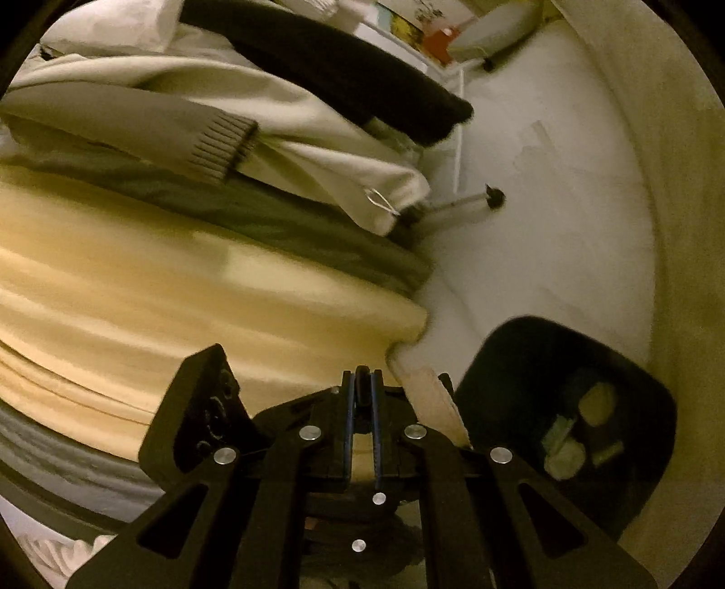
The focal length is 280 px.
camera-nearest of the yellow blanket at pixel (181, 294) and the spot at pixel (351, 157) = the spot at pixel (351, 157)
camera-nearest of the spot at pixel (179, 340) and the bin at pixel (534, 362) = the bin at pixel (534, 362)
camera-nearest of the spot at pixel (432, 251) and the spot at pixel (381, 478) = the spot at pixel (381, 478)
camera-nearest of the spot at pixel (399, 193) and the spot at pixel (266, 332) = the spot at pixel (399, 193)
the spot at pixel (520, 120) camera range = 22 in
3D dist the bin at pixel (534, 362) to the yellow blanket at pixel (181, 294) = 20 in
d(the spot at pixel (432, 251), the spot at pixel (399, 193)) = 15 in
